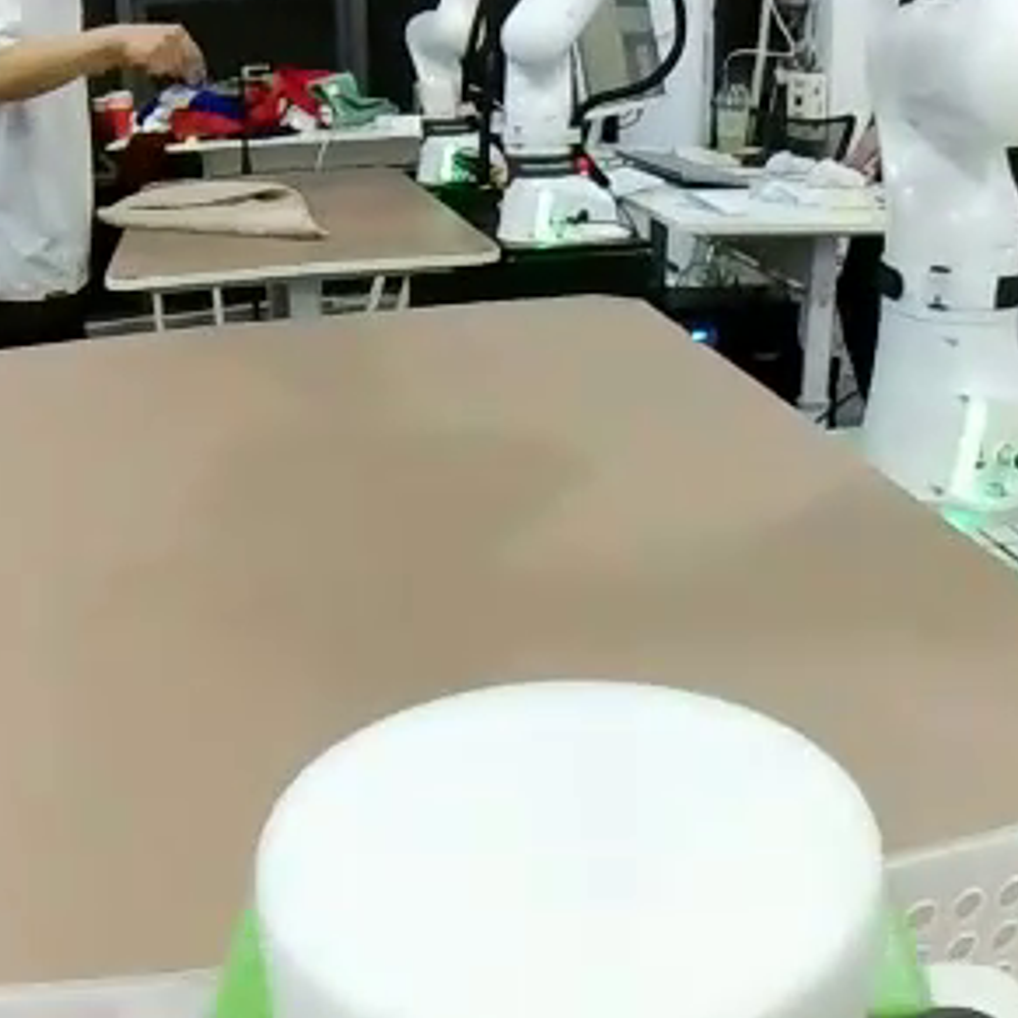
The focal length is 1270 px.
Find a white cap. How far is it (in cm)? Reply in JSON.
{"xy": [575, 911], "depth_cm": 9.1}
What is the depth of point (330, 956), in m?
0.088
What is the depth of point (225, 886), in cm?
36.1
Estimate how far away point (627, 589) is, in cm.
55.1
